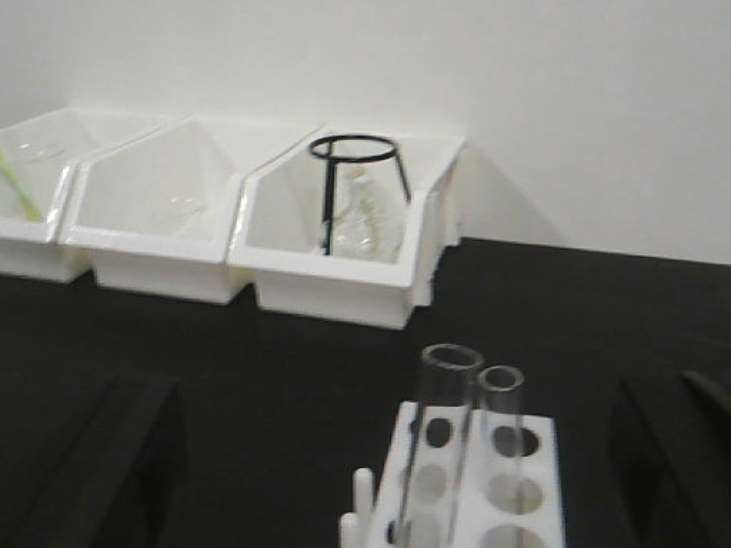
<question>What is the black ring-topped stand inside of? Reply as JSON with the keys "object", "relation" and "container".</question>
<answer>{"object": "black ring-topped stand", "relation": "in", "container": "white bin"}</answer>
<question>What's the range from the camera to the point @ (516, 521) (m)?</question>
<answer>From the lens, the point @ (516, 521) is about 0.270 m away.</answer>
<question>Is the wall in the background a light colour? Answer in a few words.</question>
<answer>Yes, it is</answer>
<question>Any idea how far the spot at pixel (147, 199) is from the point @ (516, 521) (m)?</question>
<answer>Measured in 3D, the distance from the spot at pixel (147, 199) to the point @ (516, 521) is 0.548 m.</answer>
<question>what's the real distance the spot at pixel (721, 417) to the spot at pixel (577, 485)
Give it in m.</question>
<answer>The distance from the spot at pixel (721, 417) to the spot at pixel (577, 485) is 0.361 m.</answer>
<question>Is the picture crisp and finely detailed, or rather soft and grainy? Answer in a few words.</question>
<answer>Rather soft and grainy</answer>
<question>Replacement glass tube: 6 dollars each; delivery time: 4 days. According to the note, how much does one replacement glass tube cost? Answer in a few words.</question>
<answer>6 dollars</answer>
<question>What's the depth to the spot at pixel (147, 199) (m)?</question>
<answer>The z-distance from the camera to the spot at pixel (147, 199) is 0.715 m.</answer>
